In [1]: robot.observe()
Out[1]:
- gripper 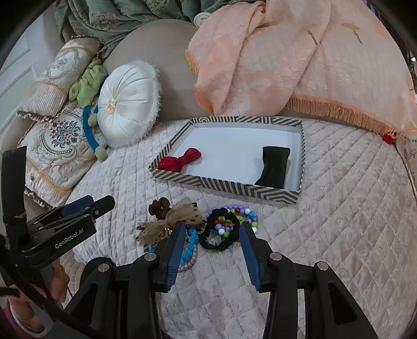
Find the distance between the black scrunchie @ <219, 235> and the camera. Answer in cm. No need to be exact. About 25 cm.
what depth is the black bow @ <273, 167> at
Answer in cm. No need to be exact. About 26 cm.
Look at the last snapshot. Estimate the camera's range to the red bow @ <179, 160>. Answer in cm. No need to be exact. About 37 cm.
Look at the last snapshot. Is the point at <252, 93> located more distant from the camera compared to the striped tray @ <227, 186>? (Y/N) Y.
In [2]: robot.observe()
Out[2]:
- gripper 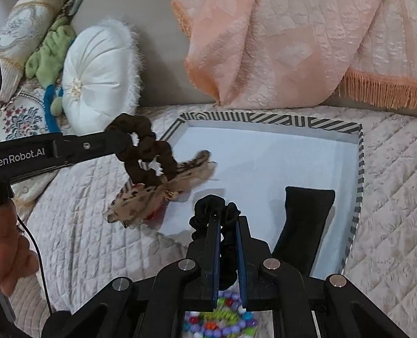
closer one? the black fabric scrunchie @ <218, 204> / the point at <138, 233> The black fabric scrunchie @ <218, 204>.
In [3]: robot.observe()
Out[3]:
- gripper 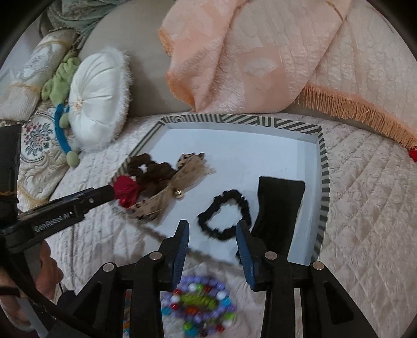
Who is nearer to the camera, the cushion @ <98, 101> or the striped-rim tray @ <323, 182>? The striped-rim tray.
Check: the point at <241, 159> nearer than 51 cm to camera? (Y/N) Y.
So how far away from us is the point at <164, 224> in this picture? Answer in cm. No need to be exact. About 22 cm.
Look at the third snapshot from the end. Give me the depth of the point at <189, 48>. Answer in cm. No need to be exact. About 41 cm.
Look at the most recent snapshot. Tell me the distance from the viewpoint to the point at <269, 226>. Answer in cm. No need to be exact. About 15 cm.
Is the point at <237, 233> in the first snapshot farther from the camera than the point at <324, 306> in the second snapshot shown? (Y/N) Y.
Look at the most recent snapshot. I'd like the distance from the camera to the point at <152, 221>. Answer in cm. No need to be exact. About 22 cm.
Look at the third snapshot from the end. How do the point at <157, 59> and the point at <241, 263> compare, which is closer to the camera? The point at <241, 263>.
